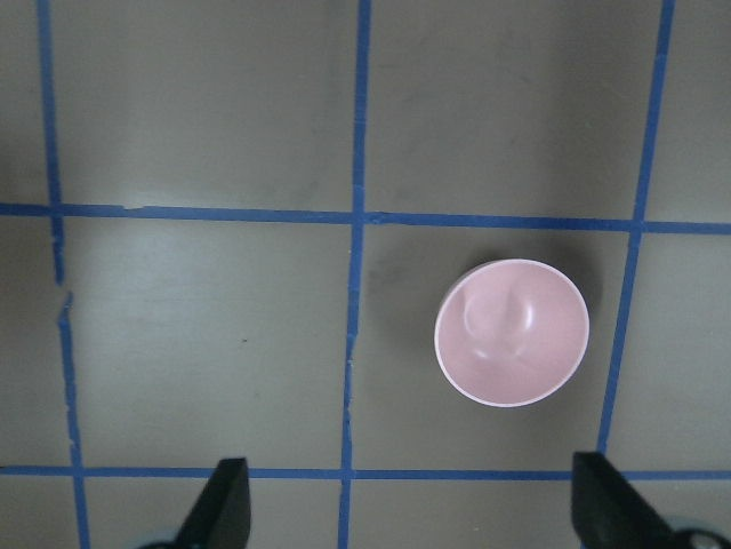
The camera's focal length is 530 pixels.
1. How far do I need to slide sideways to line up with the bowl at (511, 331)?
a: 4.3 inches right
b: 4.3 inches left
a
2. Distance the end effector must still advance to come level with the bowl?
a: 11.9 inches
b: 21.4 inches
c: 3.7 inches
d: 6.6 inches
a
